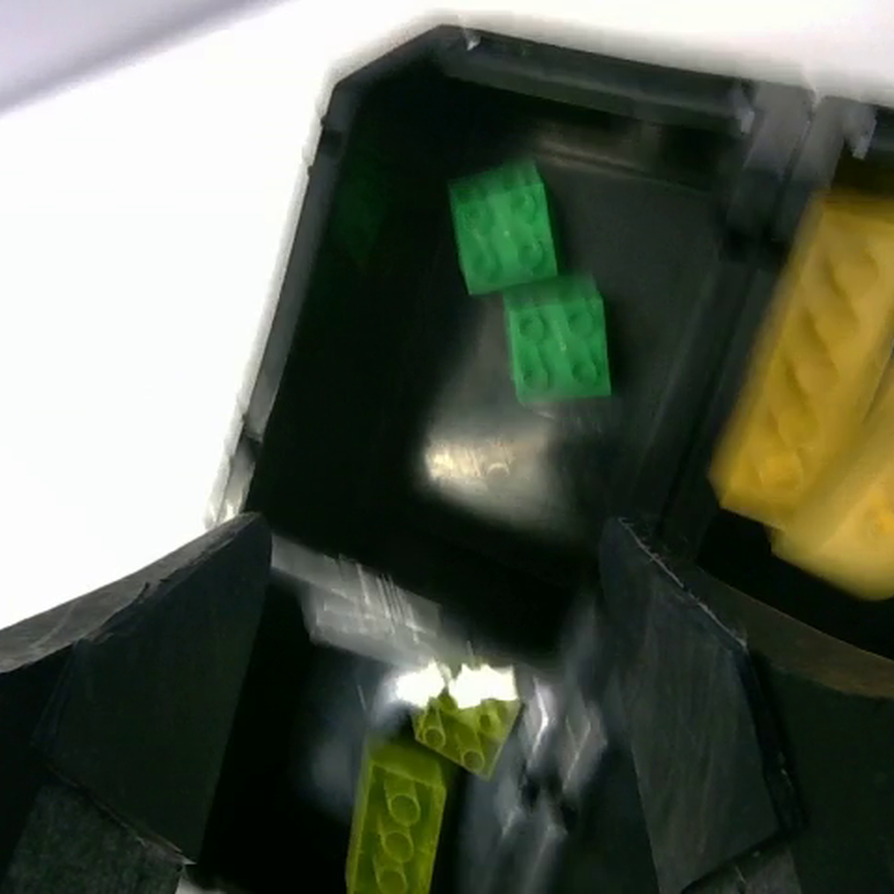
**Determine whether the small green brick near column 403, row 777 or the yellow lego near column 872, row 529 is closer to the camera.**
yellow lego

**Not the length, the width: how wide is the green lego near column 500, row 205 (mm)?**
31

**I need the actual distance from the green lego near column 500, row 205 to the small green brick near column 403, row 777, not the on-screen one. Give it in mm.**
208

